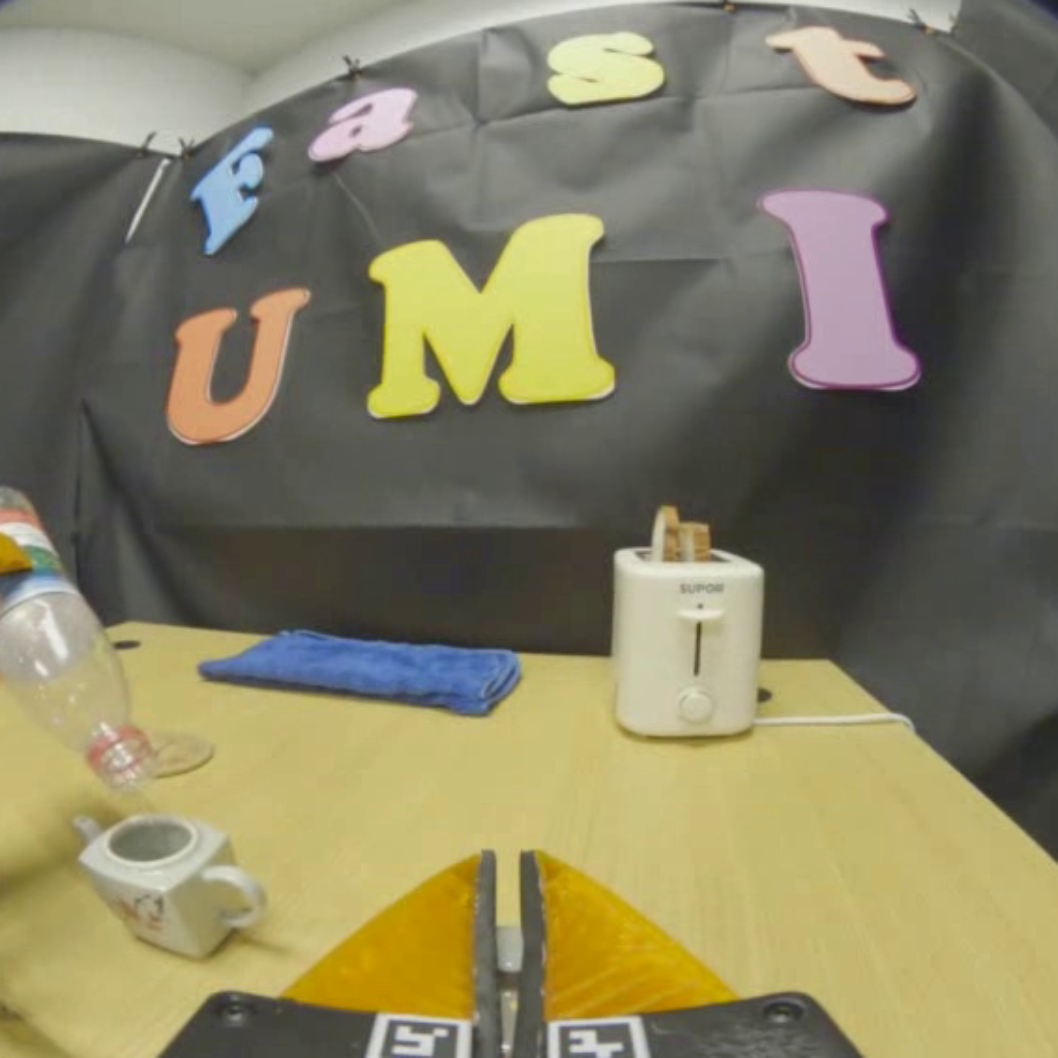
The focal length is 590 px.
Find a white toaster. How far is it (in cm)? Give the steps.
Location: (690, 643)
Opposite edges: (612, 640), (758, 644)
Apparent size = √((758 - 612)² + (644 - 640)²) = 146 px
Physical size ≈ 12.0 cm
Distance = focal length × physical size / apparent size = 590 × 12.0 / 146 = 48.5 cm
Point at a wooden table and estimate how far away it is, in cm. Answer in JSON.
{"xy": [811, 841], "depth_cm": 29.0}
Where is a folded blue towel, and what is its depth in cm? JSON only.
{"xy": [364, 669], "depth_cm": 61.0}
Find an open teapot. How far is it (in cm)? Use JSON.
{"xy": [165, 879], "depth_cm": 18.4}
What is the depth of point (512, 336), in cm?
68.9
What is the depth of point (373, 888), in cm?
27.1
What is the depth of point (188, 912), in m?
0.184
